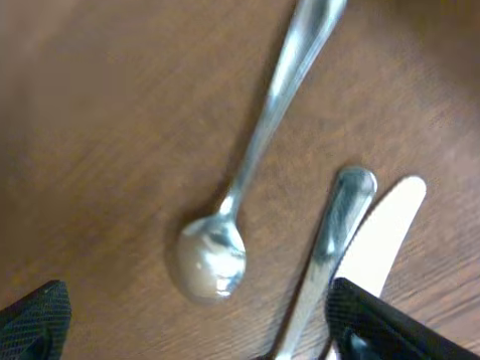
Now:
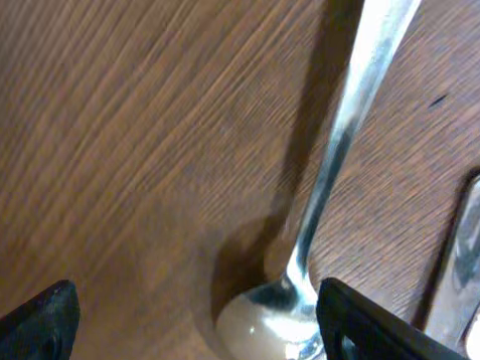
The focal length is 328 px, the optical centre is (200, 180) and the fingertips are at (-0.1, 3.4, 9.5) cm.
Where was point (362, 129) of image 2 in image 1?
[279, 132]
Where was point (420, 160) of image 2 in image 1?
[311, 157]
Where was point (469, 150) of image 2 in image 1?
[338, 155]
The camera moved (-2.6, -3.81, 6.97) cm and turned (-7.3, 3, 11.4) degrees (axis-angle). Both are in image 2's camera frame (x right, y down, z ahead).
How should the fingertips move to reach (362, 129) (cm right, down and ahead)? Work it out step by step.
Match in image 1: (279, 132)
Lens distortion: small
With the camera's turn undone = (279, 132) rotated by (7.3, -3, -11.4) degrees = (248, 76)
Disparity in x = 248 − 362 = -114 px
Pixels from centre = 248 − 200 = 48 px
Depth = (focal length × move right − pixels from centre × move ahead) / disparity = (328 × (-2.6) − 48 × 6.97) / (-114) = (-852.8 − 334.56) / (-114) = -1187.36 / (-114) = 10.4 cm
Right of the camera = (x − centre x) × depth / focal length = (362 − 200) × 10.4 / 328 = 5.1 cm
Down from the camera = (y − centre y) × depth / focal length = (129 − 180) × 10.4 / 328 = -1.6 cm
From the fingertips = (right, down, depth) − fingertips = (5.1, -1.6, 10.4) − (-0.1, 3.4, 9.5) = (5.2, -5.0, 0.9) cm
Would the fingertips close on that exact spot? no
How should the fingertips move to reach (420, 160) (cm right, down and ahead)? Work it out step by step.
Match in image 1: (311, 157)
Lens distortion: small
With the camera's turn undone = (311, 157) rotated by (7.3, -3, -11.4) degrees = (284, 95)
Disparity in x = 284 − 420 = -136 px
Pixels from centre = 284 − 200 = 84 px
Depth = (focal length × move right − pixels from centre × move ahead) / disparity = (328 × (-2.6) − 84 × 6.97) / (-136) = (-852.8 − 585.48) / (-136) = -1438.28 / (-136) = 10.6 cm
Right of the camera = (x − centre x) × depth / focal length = (420 − 200) × 10.6 / 328 = 7.1 cm
Down from the camera = (y − centre y) × depth / focal length = (160 − 180) × 10.6 / 328 = -0.6 cm
From the fingertips = (right, down, depth) − fingertips = (7.1, -0.6, 10.6) − (-0.1, 3.4, 9.5) = (7.2, -4.0, 1.1) cm
Would the fingertips close on that exact spot? no
